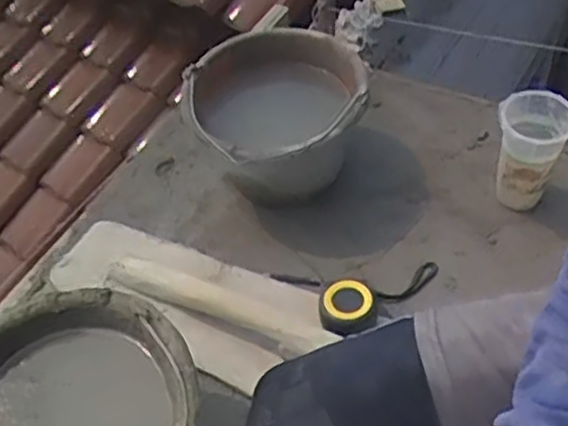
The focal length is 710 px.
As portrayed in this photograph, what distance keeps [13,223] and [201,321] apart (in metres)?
1.859

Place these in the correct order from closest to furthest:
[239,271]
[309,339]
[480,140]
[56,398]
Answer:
[56,398], [309,339], [239,271], [480,140]

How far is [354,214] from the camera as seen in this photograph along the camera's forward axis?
94.3 cm

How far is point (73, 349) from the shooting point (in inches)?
28.19

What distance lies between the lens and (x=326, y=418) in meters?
0.472

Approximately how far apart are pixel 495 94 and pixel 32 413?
230.9 cm

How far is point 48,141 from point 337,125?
1.934 meters

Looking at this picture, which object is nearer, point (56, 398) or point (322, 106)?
point (56, 398)

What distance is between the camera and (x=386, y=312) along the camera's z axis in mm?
846

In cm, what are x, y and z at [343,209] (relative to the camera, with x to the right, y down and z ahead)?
(8.1, -0.4, 94.9)

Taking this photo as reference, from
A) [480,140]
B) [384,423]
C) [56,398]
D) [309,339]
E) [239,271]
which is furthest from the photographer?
[480,140]

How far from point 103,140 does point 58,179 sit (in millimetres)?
201

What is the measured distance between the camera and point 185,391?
649mm

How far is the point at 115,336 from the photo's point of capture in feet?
2.383

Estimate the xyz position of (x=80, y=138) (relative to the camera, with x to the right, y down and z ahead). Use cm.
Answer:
(-73.1, -26.9, 258.6)

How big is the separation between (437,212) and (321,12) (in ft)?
1.335

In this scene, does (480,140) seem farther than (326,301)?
Yes

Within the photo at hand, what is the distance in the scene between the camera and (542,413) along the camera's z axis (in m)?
0.415

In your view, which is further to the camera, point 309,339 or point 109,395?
point 309,339

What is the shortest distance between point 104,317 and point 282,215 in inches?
11.98

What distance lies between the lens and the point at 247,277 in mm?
898

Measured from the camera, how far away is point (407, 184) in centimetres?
95.9

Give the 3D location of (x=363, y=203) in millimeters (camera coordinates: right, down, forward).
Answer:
(107, -13, 949)
